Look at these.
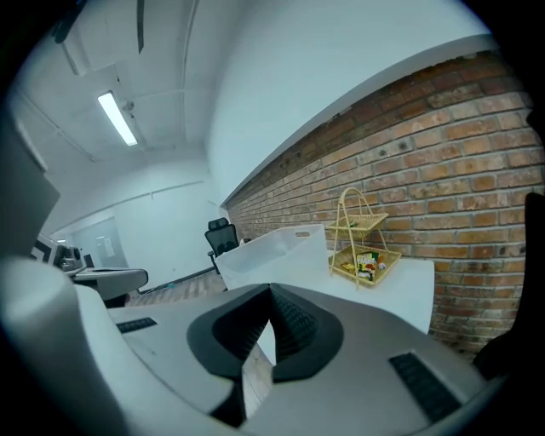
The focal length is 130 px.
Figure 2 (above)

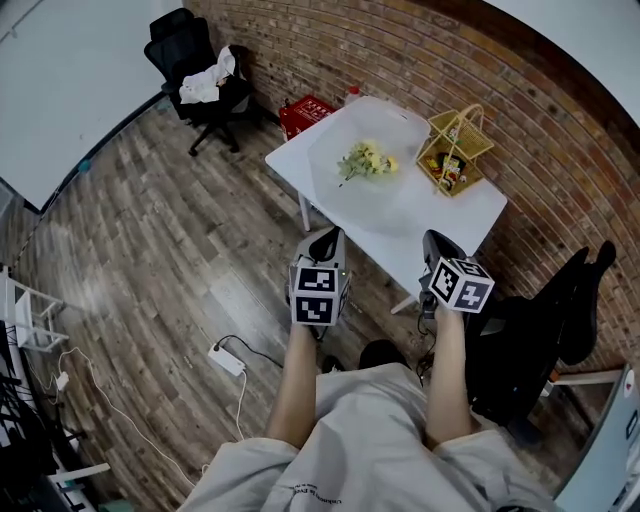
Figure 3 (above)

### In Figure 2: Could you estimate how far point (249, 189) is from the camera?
1.50 m

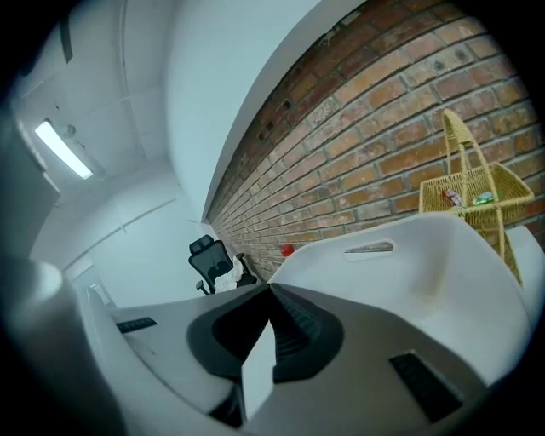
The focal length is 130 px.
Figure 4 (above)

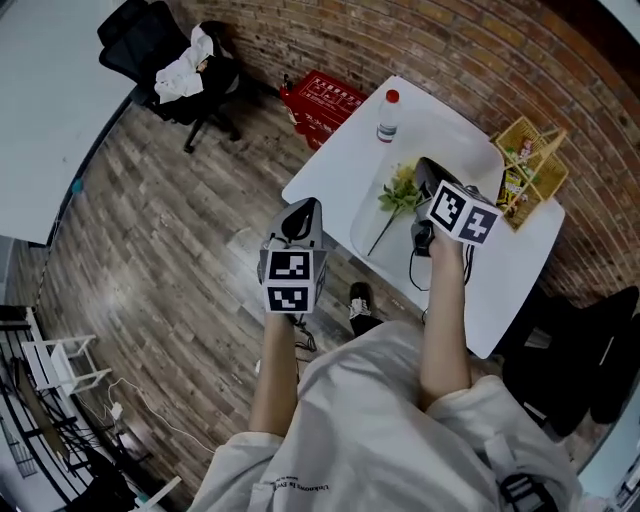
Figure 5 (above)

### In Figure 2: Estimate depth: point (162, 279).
2.08 m

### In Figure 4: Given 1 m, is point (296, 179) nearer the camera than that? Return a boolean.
true

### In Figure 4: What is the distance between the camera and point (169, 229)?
1.96 m

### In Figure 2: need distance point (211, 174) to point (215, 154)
0.79 m

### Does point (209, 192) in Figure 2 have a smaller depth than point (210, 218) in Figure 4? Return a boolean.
false

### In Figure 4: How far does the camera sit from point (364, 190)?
0.34 m

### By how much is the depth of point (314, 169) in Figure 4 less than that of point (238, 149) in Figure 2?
0.71 m

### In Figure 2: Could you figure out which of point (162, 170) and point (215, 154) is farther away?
point (162, 170)

